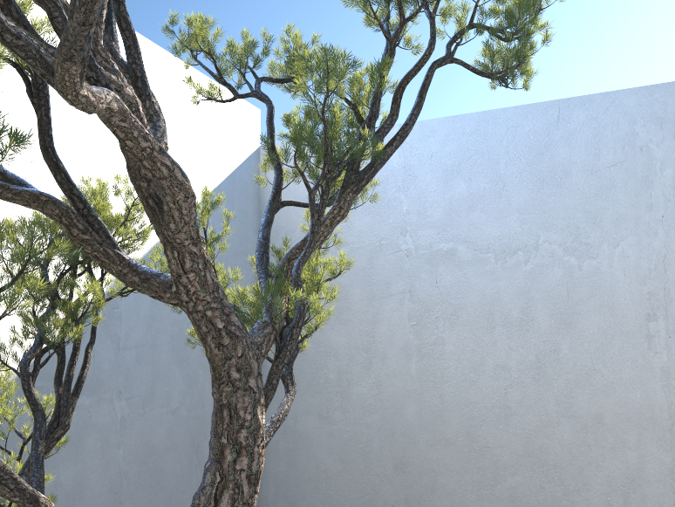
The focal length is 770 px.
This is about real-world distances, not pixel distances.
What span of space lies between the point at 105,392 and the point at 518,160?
103 inches

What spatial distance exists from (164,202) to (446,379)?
10.3ft

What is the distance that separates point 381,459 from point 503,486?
2.52ft

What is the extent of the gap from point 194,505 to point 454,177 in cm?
335

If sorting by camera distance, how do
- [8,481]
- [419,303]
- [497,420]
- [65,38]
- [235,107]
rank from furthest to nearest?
[235,107]
[419,303]
[497,420]
[8,481]
[65,38]

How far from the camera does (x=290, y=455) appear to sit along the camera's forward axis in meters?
4.88

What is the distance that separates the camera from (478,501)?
4292 mm

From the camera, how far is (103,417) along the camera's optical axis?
3.79m

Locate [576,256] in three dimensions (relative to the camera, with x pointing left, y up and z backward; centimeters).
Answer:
(-134, -2, -429)

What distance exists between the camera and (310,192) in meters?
2.02

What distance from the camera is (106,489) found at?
375 cm

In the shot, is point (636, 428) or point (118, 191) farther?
point (636, 428)

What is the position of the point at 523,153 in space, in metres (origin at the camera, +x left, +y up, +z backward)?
(-1.08, 0.58, -4.53)

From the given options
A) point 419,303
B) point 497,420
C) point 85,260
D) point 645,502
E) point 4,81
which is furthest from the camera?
point 419,303

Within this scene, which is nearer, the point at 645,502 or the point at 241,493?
the point at 241,493

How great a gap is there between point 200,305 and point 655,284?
304 cm

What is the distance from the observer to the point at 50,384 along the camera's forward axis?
3519 mm

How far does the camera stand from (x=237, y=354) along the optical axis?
1.79 metres

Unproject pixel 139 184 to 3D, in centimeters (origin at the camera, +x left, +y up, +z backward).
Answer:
(44, 15, -176)

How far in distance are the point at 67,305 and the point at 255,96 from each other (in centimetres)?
89

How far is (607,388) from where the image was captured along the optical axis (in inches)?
161

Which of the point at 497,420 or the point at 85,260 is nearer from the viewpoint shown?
the point at 85,260

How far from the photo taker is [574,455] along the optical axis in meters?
4.10
